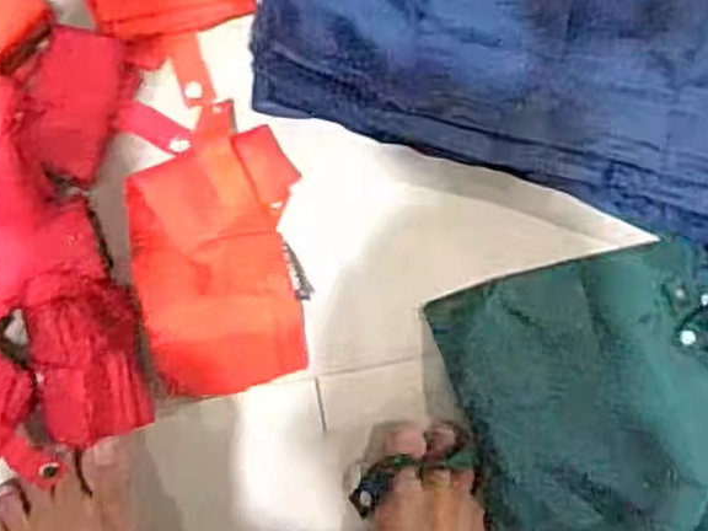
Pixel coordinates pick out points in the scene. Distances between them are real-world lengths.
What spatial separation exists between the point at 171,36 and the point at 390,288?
22.1cm

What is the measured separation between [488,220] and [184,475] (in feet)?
0.878

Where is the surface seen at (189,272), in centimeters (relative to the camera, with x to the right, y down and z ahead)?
(-10.3, 0.4, 56.0)

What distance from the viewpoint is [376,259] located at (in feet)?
1.994

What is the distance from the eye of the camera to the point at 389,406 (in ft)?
2.004

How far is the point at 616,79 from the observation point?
557 millimetres

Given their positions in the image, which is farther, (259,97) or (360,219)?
(360,219)

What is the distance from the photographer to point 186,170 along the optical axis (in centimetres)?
55.6

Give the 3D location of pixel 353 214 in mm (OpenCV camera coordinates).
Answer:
(0, -35, 605)

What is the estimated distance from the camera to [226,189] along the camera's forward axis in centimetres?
56.4

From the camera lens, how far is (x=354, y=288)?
0.607m

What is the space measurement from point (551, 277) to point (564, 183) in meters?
0.073

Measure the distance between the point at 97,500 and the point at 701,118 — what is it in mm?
458

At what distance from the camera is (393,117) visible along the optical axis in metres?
0.557

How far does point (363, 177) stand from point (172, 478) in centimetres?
24.0

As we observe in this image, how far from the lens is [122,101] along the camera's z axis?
1.899 ft

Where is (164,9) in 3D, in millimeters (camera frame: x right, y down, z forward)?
(-123, -166, 577)

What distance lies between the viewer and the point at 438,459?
607mm

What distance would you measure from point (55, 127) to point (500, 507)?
387 millimetres

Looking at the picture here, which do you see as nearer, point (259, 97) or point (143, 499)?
point (259, 97)

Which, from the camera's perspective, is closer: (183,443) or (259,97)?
(259,97)
